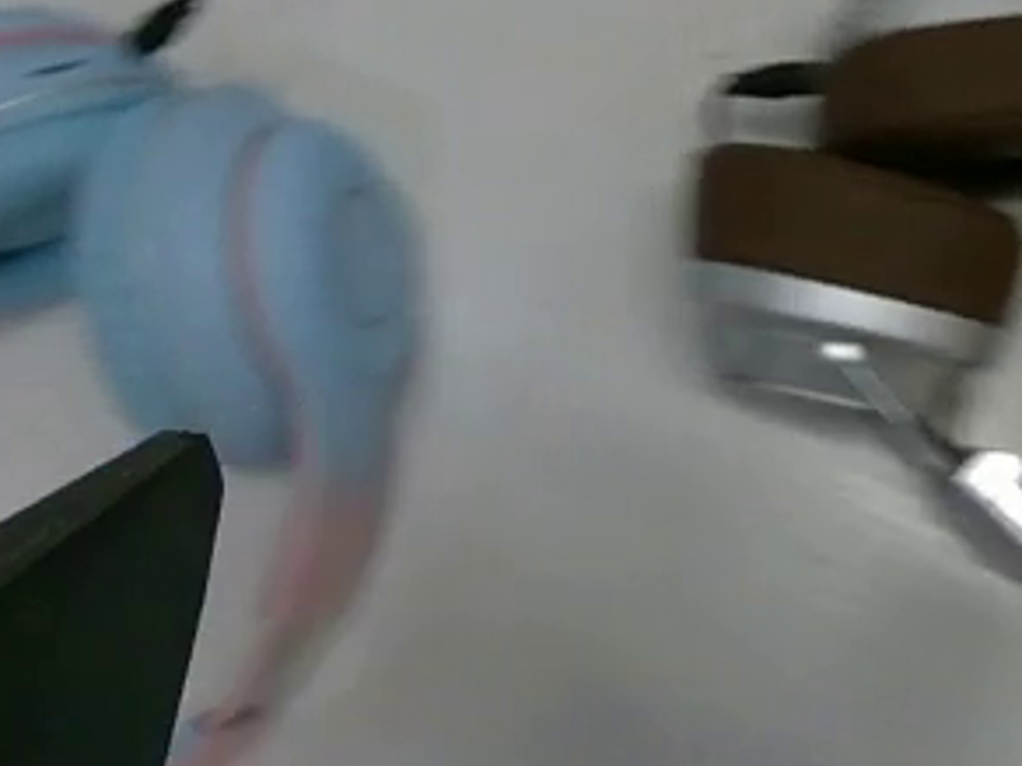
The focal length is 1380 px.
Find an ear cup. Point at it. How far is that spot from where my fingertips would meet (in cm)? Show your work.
Where the fingertips would meet: pixel (626, 459), depth ≈ 14.9 cm
Ear cup: pixel (831, 222), depth ≈ 26.6 cm
Forward = object depth - fingertip depth = 26.6 - 14.9 = 11.7 cm
Right of the fingertips ≈ 3.7 cm
Down from the fingertips ≈ -2.9 cm
Total distance = √(forward² + right² + down²) = √(11.7² + 3.7² + (-2.9)²) = 12.6 cm
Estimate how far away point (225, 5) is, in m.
0.390
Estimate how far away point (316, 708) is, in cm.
33.8
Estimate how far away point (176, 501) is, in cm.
13.5
